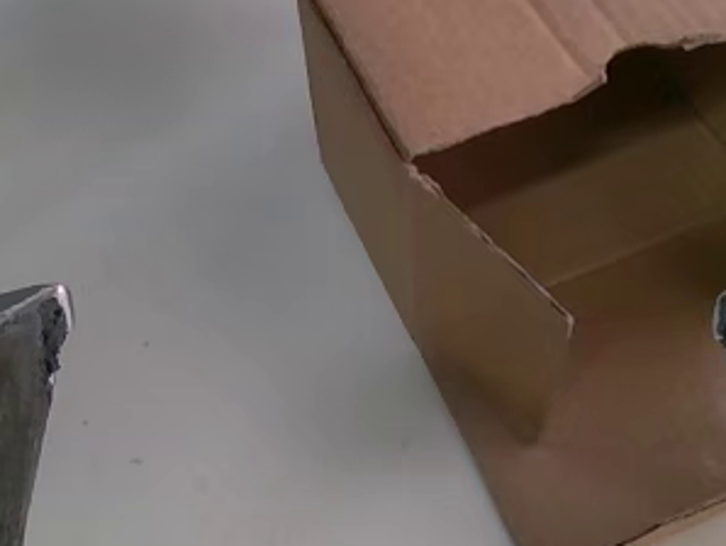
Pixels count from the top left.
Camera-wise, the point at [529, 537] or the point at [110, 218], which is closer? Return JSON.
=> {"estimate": "point at [529, 537]"}
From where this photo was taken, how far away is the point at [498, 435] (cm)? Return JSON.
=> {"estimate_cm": 21.3}
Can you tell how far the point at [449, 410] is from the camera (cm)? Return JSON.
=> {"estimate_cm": 22.1}
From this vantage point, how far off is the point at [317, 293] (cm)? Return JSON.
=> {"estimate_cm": 24.2}
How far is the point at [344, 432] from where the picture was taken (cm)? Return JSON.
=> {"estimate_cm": 22.0}
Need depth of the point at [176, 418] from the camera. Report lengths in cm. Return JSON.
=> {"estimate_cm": 22.6}
